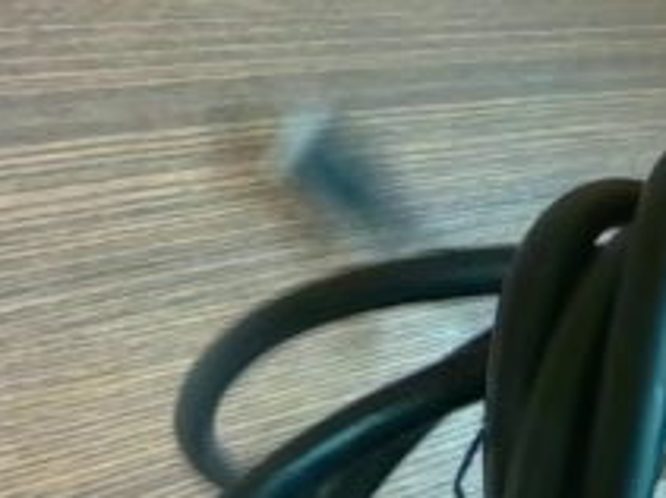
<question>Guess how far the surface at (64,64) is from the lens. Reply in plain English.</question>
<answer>The depth of the surface at (64,64) is 30.7 centimeters.</answer>
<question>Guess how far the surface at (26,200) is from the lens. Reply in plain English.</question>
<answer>The depth of the surface at (26,200) is 29.9 centimeters.</answer>
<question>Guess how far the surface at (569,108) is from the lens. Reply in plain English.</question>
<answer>The depth of the surface at (569,108) is 37.6 centimeters.</answer>
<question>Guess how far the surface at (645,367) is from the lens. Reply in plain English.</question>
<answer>The depth of the surface at (645,367) is 8.6 centimeters.</answer>
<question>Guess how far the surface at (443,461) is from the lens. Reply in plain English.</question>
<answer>The depth of the surface at (443,461) is 34.0 centimeters.</answer>
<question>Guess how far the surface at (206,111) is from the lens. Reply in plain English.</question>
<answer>The depth of the surface at (206,111) is 32.1 centimeters.</answer>
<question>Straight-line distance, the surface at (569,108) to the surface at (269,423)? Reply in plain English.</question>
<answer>Going straight from the surface at (569,108) to the surface at (269,423) covers 16.0 centimeters.</answer>
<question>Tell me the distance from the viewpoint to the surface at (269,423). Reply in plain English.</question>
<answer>The camera is separated from the surface at (269,423) by 31.9 centimeters.</answer>
